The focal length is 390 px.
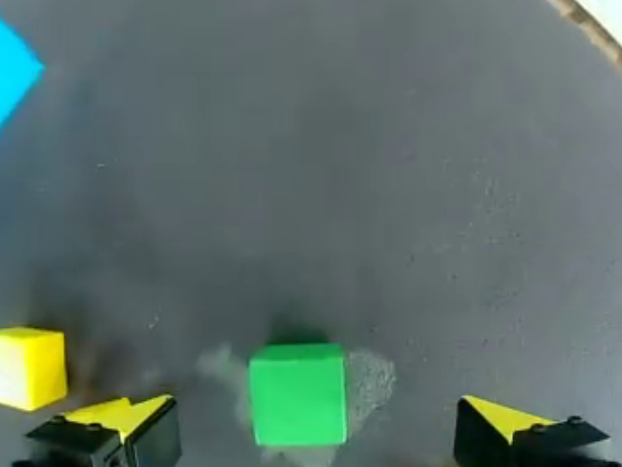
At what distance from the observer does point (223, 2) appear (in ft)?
0.529

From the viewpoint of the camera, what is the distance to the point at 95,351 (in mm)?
142

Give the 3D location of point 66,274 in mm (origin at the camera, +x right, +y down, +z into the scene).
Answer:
(-110, 16, 148)

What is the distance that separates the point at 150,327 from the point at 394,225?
0.104 meters

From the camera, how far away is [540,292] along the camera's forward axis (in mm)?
136

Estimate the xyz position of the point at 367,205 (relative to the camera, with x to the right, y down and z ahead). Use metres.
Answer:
(0.021, -0.011, 0.144)

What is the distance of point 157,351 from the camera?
14.0 cm

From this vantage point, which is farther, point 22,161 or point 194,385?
point 22,161

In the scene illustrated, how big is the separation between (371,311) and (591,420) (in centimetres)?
12.1

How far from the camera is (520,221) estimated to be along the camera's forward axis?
0.141 meters

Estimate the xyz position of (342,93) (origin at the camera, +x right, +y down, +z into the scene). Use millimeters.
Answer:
(12, -58, 151)

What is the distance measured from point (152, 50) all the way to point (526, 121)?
175 millimetres

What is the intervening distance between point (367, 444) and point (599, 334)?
4.47 inches

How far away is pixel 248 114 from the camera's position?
0.498ft

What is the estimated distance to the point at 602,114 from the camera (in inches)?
5.75

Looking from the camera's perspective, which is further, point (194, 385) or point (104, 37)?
point (104, 37)

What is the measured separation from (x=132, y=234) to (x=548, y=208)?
0.570ft

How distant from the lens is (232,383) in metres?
0.137

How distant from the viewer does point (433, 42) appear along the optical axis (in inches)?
6.04

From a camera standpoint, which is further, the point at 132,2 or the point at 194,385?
the point at 132,2
